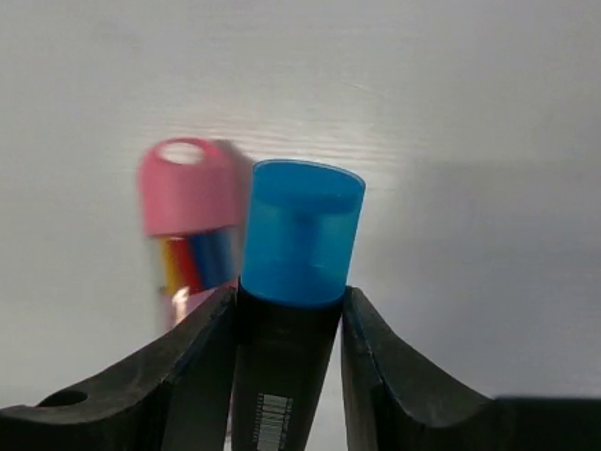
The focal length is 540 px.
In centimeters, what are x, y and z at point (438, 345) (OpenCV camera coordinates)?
(6.1, 5.3, 23.6)

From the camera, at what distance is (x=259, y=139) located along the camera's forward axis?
0.813ft

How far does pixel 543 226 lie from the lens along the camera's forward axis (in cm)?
21.8

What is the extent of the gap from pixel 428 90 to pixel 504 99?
1.20 inches

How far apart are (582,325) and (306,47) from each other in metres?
0.165

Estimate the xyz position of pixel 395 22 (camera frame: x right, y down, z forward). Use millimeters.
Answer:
(40, -84, 224)

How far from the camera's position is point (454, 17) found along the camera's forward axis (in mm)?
218

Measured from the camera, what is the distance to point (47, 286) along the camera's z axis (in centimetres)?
29.3

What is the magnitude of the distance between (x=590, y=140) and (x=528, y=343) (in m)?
0.086

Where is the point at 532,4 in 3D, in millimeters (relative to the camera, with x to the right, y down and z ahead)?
(91, -86, 209)

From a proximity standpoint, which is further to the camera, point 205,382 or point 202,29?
point 202,29

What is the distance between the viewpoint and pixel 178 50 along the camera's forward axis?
254 mm

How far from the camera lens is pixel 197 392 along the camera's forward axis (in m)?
0.101

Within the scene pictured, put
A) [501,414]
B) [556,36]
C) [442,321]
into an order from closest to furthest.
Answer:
1. [501,414]
2. [556,36]
3. [442,321]

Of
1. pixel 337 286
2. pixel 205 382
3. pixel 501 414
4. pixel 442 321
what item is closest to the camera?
pixel 501 414

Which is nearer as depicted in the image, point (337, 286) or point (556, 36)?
point (337, 286)

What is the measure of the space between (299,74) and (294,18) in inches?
0.95

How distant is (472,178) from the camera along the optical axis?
0.224 metres

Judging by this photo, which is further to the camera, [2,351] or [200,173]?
[2,351]

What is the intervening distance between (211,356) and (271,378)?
0.038 metres

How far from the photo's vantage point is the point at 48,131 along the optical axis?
28.0 cm

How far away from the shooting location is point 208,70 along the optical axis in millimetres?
251

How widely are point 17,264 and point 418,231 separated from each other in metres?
0.217
